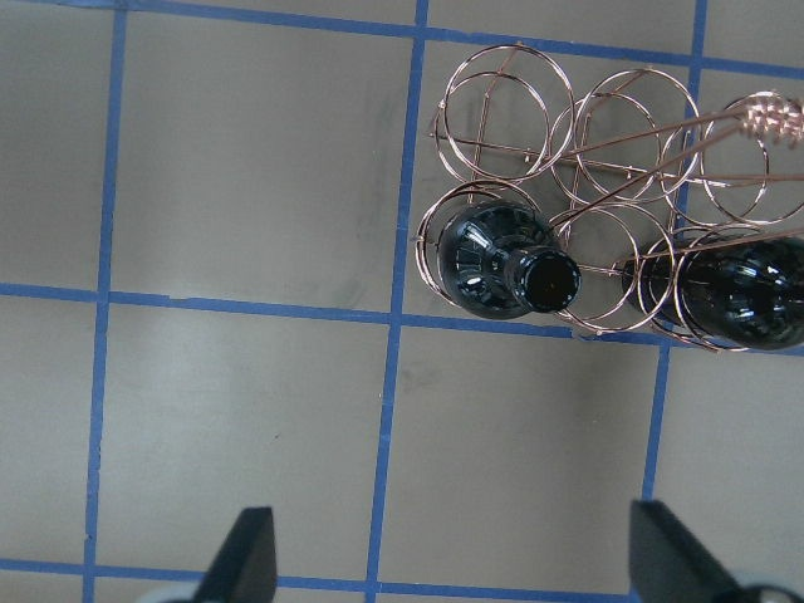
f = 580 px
Do we move right or left to line up with the bottle seen at 515,283? Answer: Right
How far vertically does the bottle seen at 515,283 sit from the gripper's forward line, in the gripper's own frame? Answer: Up 5.7 cm
Advance the TCP 6 cm along its approach direction: would it remain short of the bottle seen at 515,283? Yes or no? Answer: Yes
